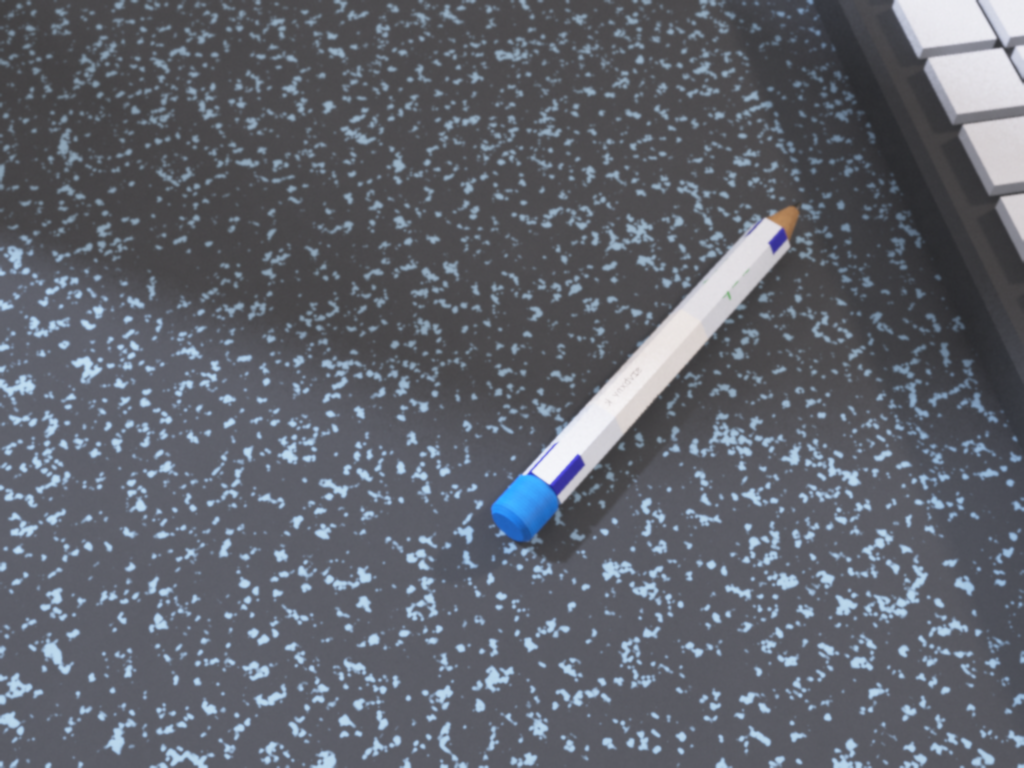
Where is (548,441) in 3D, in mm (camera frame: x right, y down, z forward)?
(7, 10, 231)

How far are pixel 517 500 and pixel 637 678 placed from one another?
35 millimetres

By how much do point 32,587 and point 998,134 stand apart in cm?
19.7

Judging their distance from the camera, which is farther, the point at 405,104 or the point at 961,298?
the point at 405,104

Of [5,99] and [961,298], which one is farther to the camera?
[5,99]

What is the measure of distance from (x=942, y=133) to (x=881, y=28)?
31 millimetres

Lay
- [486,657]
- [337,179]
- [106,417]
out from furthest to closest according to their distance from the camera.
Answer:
1. [337,179]
2. [106,417]
3. [486,657]

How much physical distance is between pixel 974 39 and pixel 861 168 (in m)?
0.035

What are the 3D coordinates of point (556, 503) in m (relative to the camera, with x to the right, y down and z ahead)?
(0.008, 0.020, 0.218)

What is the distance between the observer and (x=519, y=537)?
0.217m

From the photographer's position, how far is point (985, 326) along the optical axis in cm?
23.5

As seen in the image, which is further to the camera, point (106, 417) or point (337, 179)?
point (337, 179)

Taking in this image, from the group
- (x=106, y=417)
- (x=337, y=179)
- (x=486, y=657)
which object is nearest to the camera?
(x=486, y=657)

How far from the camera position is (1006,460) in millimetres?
230

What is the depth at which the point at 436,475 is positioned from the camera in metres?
0.227

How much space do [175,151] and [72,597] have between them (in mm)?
101

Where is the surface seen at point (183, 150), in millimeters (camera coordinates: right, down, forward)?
(-69, -49, 270)

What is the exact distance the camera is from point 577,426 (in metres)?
0.224

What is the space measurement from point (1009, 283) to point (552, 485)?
93 mm

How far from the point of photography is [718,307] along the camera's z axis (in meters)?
0.239

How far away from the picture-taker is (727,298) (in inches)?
9.46

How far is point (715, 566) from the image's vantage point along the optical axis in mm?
218

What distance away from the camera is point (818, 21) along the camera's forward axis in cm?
29.2
